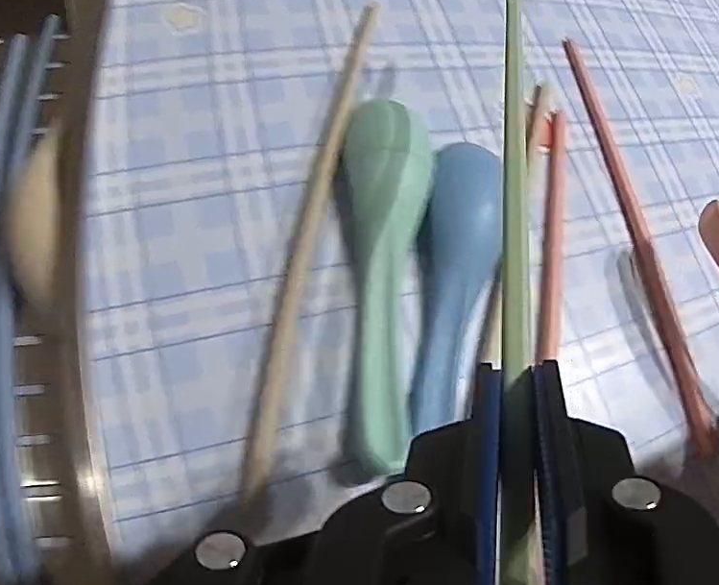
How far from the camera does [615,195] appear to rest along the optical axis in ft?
0.840

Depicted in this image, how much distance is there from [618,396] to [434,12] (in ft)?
0.662

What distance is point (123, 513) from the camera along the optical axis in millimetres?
167

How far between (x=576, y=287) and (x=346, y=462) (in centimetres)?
11.9

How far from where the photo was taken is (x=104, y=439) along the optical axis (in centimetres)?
17.4

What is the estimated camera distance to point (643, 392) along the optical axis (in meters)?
0.222

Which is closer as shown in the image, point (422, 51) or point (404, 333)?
point (404, 333)

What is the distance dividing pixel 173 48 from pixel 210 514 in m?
0.178

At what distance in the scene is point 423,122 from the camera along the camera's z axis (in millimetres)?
243

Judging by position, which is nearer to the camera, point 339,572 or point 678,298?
point 339,572

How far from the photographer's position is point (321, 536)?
0.078 metres

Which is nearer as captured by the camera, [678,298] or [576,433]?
[576,433]

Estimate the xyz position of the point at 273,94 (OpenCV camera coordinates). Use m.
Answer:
(-0.038, -0.078, 0.231)

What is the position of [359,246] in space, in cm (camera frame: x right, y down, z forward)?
(0.0, -1.6, 21.2)

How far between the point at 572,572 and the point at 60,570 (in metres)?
0.159

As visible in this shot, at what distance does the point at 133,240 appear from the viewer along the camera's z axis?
0.198m

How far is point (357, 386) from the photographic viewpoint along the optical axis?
19.3 centimetres
